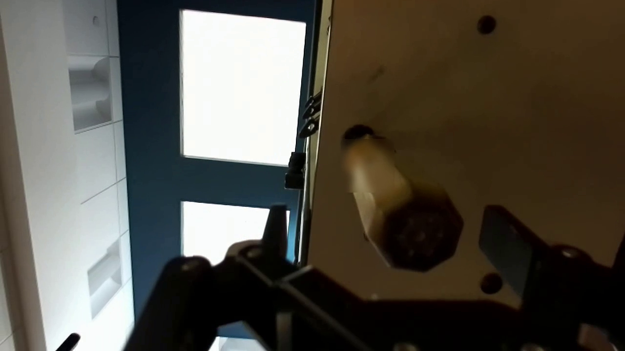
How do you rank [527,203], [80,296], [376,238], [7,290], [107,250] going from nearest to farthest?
1. [376,238]
2. [527,203]
3. [7,290]
4. [80,296]
5. [107,250]

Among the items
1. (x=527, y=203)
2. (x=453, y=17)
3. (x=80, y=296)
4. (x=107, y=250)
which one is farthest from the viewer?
(x=107, y=250)

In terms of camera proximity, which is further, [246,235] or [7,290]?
[246,235]

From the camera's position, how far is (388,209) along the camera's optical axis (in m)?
0.13

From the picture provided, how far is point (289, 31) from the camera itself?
3596 millimetres

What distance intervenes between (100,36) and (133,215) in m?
1.97

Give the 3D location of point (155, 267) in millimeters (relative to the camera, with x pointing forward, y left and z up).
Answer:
(4399, 1958, -1125)

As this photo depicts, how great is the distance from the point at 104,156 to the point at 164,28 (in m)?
1.43

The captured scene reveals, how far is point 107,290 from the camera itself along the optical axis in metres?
3.93

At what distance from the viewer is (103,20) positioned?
337.4 cm

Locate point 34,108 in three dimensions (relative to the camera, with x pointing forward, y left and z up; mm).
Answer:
(2480, 1936, 470)

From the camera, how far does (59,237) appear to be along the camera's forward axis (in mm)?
2938

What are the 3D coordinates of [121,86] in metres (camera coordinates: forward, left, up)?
(3.795, 2.045, 0.952)

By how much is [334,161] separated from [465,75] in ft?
0.41

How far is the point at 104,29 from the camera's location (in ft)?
11.17

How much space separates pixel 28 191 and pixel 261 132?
2073 mm

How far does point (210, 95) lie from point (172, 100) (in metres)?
0.42

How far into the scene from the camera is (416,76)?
289 millimetres

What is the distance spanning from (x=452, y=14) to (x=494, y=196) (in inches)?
6.32

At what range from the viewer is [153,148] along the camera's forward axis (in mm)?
3984

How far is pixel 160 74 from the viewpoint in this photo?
375.1cm

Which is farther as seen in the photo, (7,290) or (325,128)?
(7,290)

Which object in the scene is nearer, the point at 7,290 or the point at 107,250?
the point at 7,290
